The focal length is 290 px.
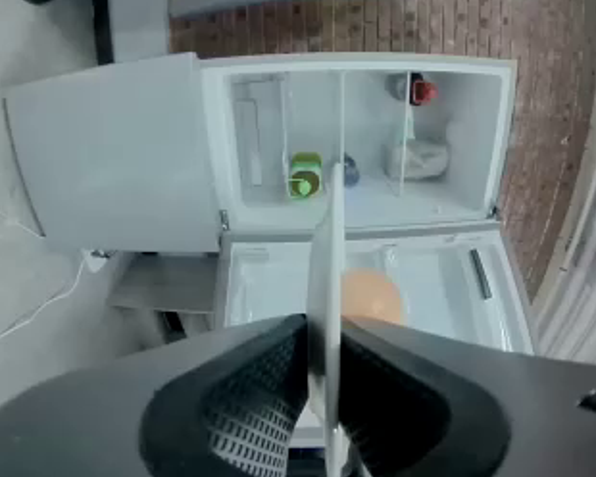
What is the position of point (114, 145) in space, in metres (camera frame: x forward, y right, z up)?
(0.633, -0.459, 0.212)

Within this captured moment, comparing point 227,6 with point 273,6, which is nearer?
point 227,6

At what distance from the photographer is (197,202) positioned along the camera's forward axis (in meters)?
0.714

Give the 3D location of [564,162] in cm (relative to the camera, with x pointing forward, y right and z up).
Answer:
(120.7, 148.2, 35.3)

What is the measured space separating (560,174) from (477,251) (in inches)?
48.95

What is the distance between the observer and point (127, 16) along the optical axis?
34.57 inches

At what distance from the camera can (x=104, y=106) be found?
0.580 metres

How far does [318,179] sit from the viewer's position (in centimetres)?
87.9

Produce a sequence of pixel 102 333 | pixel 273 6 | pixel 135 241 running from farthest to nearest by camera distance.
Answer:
pixel 102 333 → pixel 273 6 → pixel 135 241

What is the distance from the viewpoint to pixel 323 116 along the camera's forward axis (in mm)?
1045

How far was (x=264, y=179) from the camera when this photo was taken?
86.5 centimetres

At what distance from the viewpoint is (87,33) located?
873mm

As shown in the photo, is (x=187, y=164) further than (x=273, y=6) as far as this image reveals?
No

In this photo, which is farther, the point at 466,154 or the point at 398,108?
the point at 398,108

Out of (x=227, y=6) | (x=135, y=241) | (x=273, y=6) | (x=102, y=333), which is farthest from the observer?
(x=102, y=333)

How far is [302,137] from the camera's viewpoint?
43.10 inches

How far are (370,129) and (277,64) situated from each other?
1.932 feet

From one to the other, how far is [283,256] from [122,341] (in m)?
1.039

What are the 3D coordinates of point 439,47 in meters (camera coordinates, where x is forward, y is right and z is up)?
(0.964, 0.601, 0.792)

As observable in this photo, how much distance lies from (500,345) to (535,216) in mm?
1287

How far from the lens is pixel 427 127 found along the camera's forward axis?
966 millimetres

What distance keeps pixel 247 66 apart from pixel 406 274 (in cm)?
63.3

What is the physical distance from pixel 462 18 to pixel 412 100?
63.8 centimetres
